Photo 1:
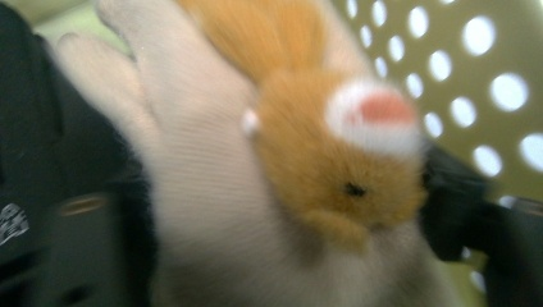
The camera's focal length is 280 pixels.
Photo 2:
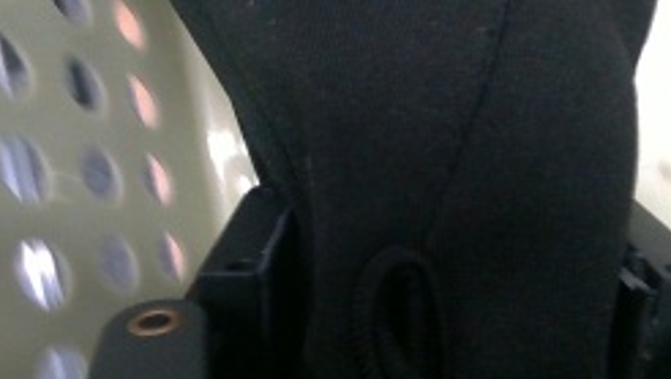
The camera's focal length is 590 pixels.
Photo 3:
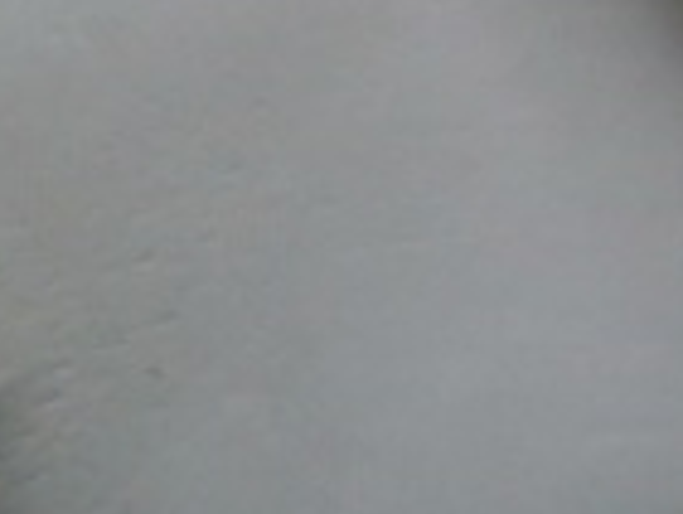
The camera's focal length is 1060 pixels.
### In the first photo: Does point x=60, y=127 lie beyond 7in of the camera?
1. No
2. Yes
1

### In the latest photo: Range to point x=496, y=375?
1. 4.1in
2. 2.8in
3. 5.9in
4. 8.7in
1

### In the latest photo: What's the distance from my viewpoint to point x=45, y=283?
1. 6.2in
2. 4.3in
2

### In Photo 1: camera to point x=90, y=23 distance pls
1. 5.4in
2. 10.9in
1

